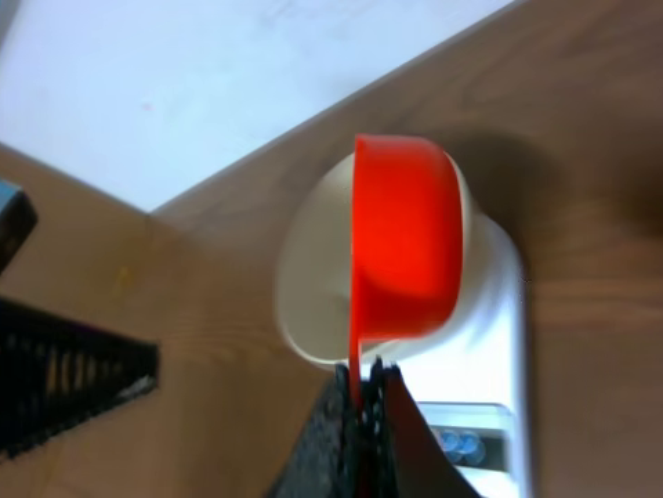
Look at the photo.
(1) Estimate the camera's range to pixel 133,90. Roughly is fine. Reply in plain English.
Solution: It's 66 centimeters away.
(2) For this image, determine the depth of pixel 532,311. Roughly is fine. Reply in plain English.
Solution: I'd estimate 30 centimeters.
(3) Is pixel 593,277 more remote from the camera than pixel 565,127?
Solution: no
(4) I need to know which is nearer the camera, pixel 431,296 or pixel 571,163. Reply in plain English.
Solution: Going with pixel 431,296.
